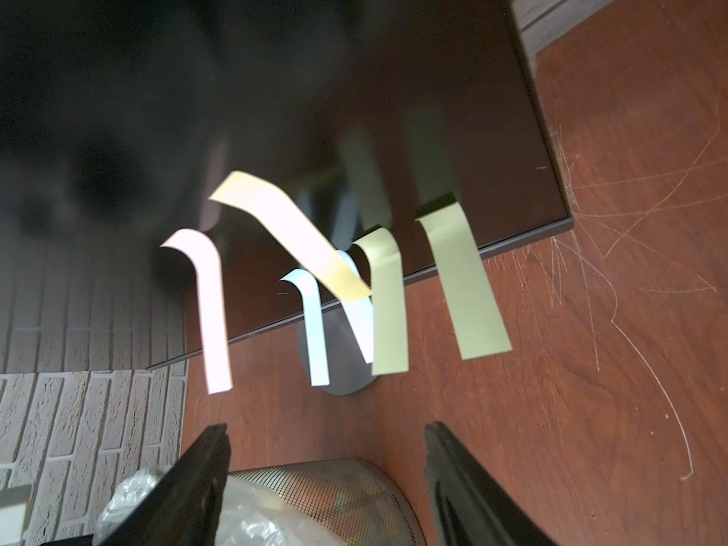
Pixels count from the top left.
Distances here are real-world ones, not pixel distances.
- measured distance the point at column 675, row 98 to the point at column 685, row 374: 22.8 cm
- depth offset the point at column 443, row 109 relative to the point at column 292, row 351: -43.9 cm
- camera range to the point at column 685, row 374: 27.3 cm
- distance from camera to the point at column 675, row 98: 31.4 cm
